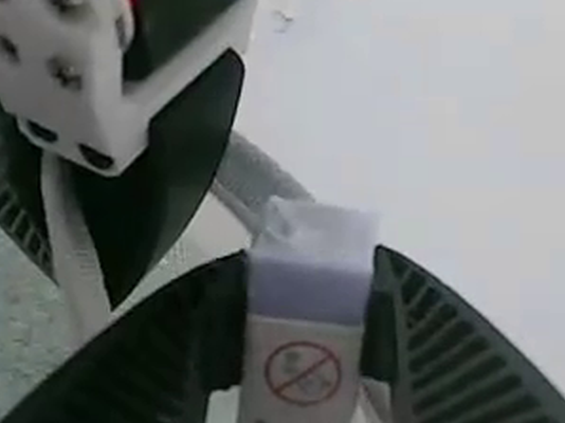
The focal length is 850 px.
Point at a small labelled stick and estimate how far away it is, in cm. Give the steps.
Position in the image: (302, 384)
Opposite edges: (245, 348), (360, 357)
Size in pixels = √((360 - 245)² + (357 - 348)²) = 115 px
True size ≈ 1.6 cm
Distance = focal length · true size / size in pixels = 850 · 1.6 / 115 = 11.8 cm
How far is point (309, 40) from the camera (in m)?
0.577
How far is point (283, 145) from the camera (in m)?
0.583
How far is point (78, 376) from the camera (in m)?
0.094
